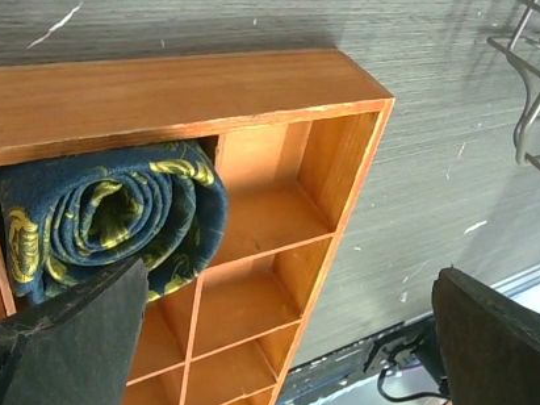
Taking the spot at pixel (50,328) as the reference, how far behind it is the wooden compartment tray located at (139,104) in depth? 3.9 inches
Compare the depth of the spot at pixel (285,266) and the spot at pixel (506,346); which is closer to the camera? the spot at pixel (506,346)
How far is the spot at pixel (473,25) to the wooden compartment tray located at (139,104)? 8.6 inches
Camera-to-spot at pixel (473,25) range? 12.1 inches
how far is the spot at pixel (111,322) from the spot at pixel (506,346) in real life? 3.4 inches
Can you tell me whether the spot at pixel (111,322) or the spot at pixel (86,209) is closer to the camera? the spot at pixel (111,322)
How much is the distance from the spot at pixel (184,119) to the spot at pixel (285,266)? 7.2 inches
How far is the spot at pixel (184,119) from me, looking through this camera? 7.5 inches
